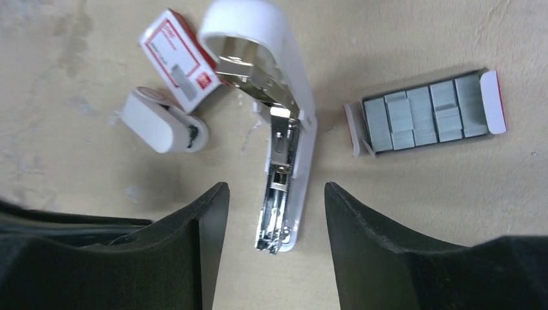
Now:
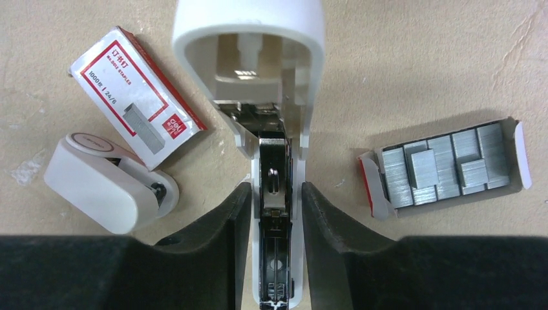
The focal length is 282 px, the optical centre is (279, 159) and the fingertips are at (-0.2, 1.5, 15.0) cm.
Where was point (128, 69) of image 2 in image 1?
[175, 39]
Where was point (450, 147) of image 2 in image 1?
[428, 97]
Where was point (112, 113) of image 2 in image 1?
[164, 72]
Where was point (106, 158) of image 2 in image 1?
[159, 104]
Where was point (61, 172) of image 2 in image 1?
[131, 111]
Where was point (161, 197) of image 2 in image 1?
[195, 135]
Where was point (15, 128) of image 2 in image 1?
[108, 87]
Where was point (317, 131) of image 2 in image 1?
[313, 85]
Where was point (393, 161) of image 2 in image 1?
[375, 110]
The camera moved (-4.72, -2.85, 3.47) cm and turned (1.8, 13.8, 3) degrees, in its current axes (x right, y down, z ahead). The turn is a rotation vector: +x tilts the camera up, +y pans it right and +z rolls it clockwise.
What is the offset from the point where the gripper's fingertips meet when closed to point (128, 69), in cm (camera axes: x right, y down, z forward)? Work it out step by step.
Same point in image 1: (175, 39)
Lens distortion: small
Without the rotation = (175, 39) rotated by (-1.8, -13.8, -3) degrees = (84, 42)
Parallax in x = 84 - 128 = -44 px
Pixels from centre = 84 - 279 = -195 px
Depth = (focal length * move right - pixels from centre * move ahead) / parallax = (282 * (-4.72) - (-195) * 3.47) / (-44) = (-1331.04 - (-676.65)) / (-44) = -654.39 / (-44) = 14.9 cm
Right of the camera = (x - centre x) * depth / focal length = (128 - 279) * 14.9 / 282 = -8.0 cm
Down from the camera = (y - centre y) * depth / focal length = (69 - 159) * 14.9 / 282 = -4.8 cm
Offset = (right, down, depth) - fingertips = (-8.0, -4.8, 14.9) - (-0.2, 1.5, 15.0) = (-7.8, -6.3, -0.1) cm
Between the fingers? no
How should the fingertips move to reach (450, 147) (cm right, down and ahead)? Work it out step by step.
Same point in image 1: (428, 97)
Lens distortion: small
Without the rotation = (428, 97) rotated by (-1.8, -13.8, -3) degrees = (346, 106)
Parallax in x = 346 - 450 = -104 px
Pixels from centre = 346 - 279 = 67 px
Depth = (focal length * move right - pixels from centre * move ahead) / parallax = (282 * (-4.72) - 67 * 3.47) / (-104) = (-1331.04 - 232.49) / (-104) = -1563.53 / (-104) = 15.0 cm
Right of the camera = (x - centre x) * depth / focal length = (450 - 279) * 15.0 / 282 = 9.1 cm
Down from the camera = (y - centre y) * depth / focal length = (147 - 159) * 15.0 / 282 = -0.6 cm
Offset = (right, down, depth) - fingertips = (9.1, -0.6, 15.0) - (-0.2, 1.5, 15.0) = (9.3, -2.1, 0.0) cm
Between the fingers? no
